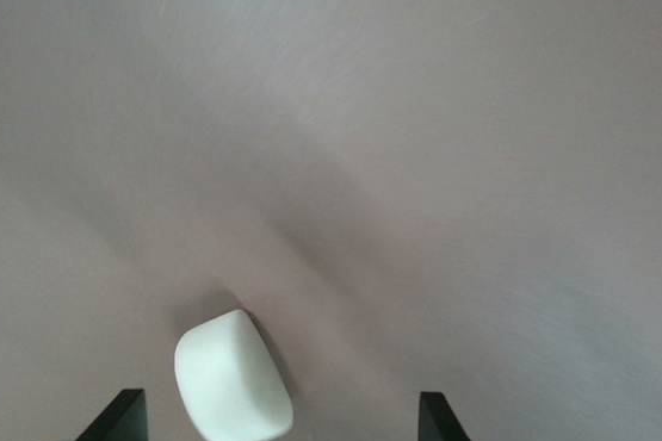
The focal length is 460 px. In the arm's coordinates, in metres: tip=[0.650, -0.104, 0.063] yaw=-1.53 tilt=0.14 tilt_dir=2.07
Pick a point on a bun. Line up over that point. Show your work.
Bun: pixel (230, 382)
Where the gripper would land: (306, 350)
Gap right in the image: about -0.031 m
Gap up in the image: about -0.006 m
Image right, in the arm's axes = (cos(yaw), sin(yaw)) = (cos(-1.53), sin(-1.53)) = (0.041, -0.999)
Image up, in the arm's axes = (-sin(yaw), cos(yaw)) = (0.999, 0.041)
Move = gap right * image right + gap up * image up = -0.031 * (0.041, -0.999) + (-0.006) * (0.999, 0.041) = (-0.007, 0.031) m
New position = tip + move = (0.650, -0.104) + (-0.007, 0.031) = (0.643, -0.073) m
Length of the move = sqrt((-0.007)^2 + 0.031^2) = 0.032 m
Lined up already (within 0.02 m)? 0.032 >= 0.02, so no
